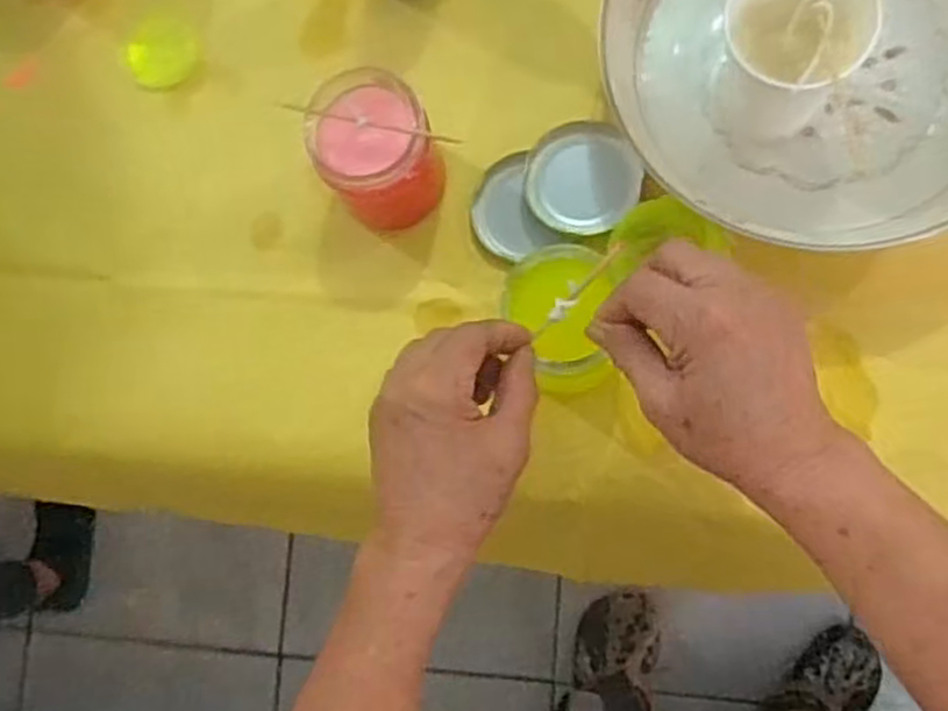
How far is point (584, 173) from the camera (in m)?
0.502
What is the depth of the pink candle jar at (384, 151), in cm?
49.3
